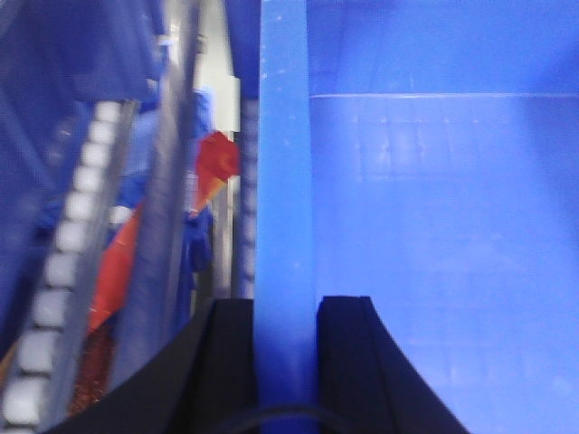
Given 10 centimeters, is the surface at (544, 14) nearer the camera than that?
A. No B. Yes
A

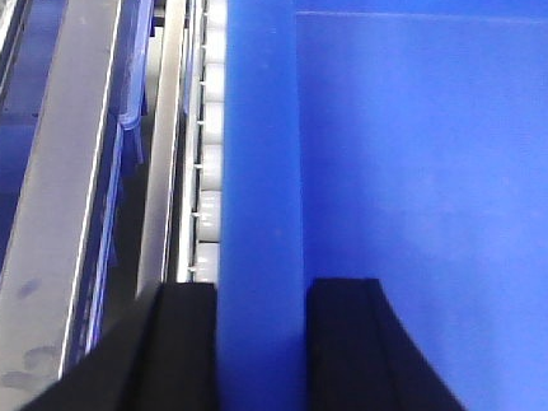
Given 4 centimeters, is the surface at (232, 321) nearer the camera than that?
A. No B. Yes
A

